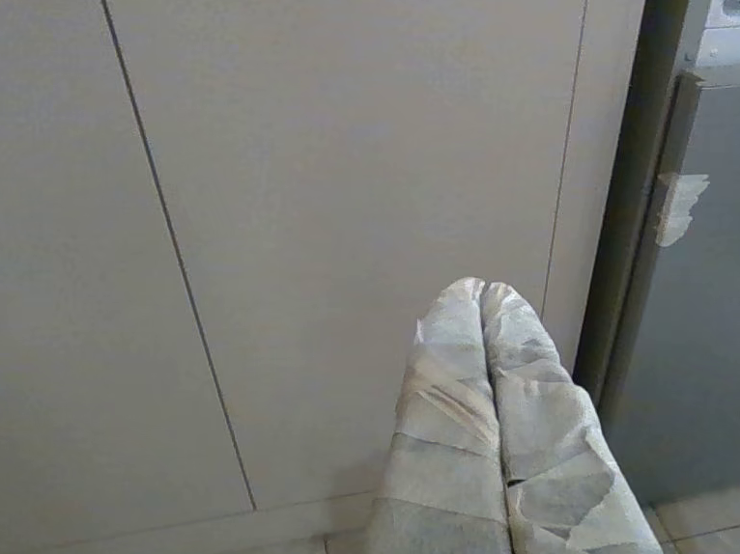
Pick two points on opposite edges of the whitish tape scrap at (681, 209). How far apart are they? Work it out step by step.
True span ~ 7.5 cm
Edges: (680, 238), (684, 174)
Apparent span = sqrt((684 - 680)**2 + (238 - 174)**2) = 64 px
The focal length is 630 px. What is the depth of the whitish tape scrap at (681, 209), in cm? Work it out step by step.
Distance from the camera = focal length * true span / apparent span = 630 * 7.5 / 64 = 73.8 cm
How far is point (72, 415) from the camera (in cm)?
81.0
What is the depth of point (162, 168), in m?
0.635
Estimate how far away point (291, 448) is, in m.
0.960
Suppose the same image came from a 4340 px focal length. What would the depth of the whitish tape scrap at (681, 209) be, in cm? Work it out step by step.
Distance from the camera = focal length * true span / apparent span = 4340 * 7.5 / 64 = 508.6 cm
